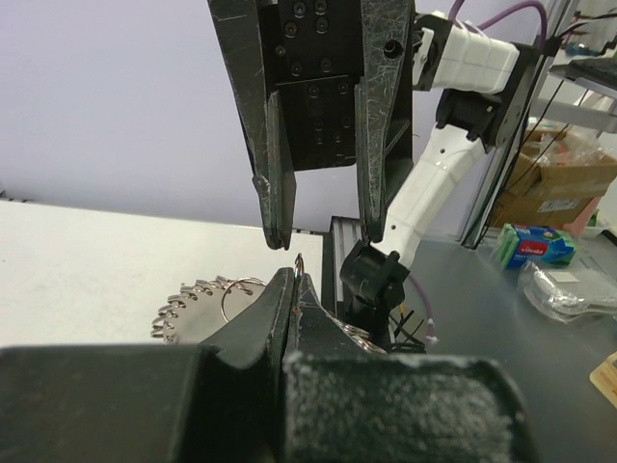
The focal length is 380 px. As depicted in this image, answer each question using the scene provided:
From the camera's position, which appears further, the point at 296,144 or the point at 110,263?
the point at 110,263

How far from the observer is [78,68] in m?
0.685

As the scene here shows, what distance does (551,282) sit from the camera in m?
0.653

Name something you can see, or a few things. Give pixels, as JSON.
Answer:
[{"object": "fringe", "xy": [174, 300]}]

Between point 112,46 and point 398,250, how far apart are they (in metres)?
0.606

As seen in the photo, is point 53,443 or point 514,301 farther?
point 514,301

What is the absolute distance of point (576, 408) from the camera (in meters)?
0.518

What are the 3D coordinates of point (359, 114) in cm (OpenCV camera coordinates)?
(2.2, -5.0, 15.6)

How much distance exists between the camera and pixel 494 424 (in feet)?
0.099

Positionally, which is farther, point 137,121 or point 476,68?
point 137,121

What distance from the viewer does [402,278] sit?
0.520 m

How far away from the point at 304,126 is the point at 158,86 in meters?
0.617

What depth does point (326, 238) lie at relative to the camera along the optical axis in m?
0.804

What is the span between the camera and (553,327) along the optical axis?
0.643 metres

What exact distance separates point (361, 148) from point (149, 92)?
67.5 centimetres

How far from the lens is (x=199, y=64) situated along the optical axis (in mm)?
674

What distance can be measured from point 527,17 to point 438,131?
332mm

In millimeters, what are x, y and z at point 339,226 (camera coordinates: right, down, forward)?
(74, -21, 841)
